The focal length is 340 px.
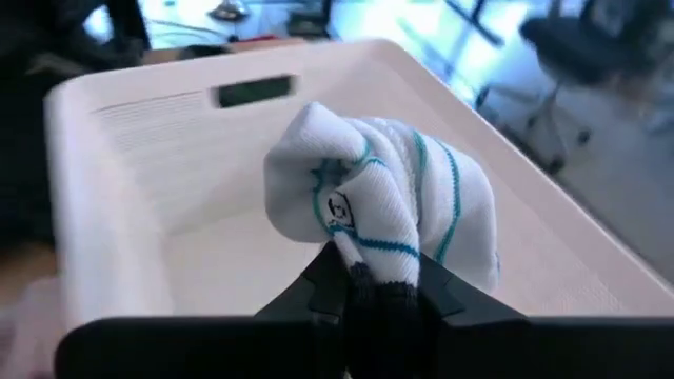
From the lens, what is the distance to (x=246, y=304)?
1.132ft

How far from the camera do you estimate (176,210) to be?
1.194 ft

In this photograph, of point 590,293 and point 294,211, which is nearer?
point 294,211

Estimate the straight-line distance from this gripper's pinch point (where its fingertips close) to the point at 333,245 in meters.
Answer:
0.022

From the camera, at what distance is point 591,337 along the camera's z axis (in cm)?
3.5

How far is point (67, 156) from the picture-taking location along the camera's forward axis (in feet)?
0.627

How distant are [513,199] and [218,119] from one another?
27.7 centimetres

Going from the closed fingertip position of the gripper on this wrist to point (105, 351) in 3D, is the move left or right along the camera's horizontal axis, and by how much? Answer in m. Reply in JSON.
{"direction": "left", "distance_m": 0.034}

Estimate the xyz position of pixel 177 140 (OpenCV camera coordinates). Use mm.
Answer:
(-147, -46, 313)

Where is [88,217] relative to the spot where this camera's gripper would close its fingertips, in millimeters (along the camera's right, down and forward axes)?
(-149, -4, 80)

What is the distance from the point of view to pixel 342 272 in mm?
77

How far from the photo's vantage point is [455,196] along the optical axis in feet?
0.343

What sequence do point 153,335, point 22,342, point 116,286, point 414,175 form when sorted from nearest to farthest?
point 153,335
point 414,175
point 116,286
point 22,342

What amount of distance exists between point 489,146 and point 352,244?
0.876 ft

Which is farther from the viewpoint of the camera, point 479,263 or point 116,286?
point 116,286

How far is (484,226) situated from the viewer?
0.110m

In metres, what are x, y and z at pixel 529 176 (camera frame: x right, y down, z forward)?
(0.160, -0.012, 0.283)

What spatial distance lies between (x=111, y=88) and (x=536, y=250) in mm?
359

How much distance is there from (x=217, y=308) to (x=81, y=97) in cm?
21.7

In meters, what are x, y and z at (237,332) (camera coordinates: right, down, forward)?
(-0.010, 0.014, 0.034)

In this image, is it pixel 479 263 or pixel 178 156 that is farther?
pixel 178 156

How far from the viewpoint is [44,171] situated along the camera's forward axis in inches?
14.69

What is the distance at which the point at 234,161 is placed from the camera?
1.184 ft

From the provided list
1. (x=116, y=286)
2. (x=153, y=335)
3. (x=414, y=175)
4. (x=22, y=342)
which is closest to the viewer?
(x=153, y=335)

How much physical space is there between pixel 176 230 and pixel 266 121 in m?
0.160

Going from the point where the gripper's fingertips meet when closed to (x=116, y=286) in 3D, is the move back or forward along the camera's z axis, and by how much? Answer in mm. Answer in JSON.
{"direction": "forward", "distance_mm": 80}

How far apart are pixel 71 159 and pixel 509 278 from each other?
33.7 centimetres
